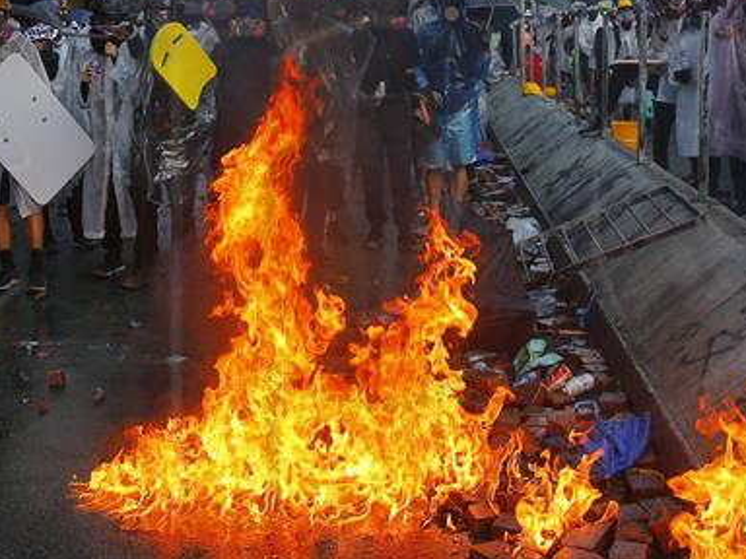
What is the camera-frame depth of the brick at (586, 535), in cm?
396.1
